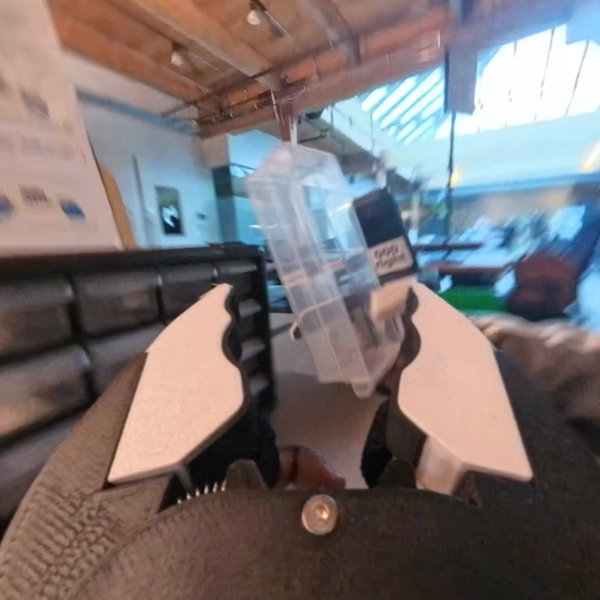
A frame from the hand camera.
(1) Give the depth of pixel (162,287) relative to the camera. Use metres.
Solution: 0.259 metres.
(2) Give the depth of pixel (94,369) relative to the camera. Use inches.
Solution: 8.5 inches.
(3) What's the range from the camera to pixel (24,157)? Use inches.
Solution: 16.9 inches.
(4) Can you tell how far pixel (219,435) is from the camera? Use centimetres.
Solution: 6.6 centimetres.
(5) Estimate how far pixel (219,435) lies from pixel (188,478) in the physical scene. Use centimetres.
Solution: 0.9 centimetres.
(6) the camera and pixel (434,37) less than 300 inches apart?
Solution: Yes.
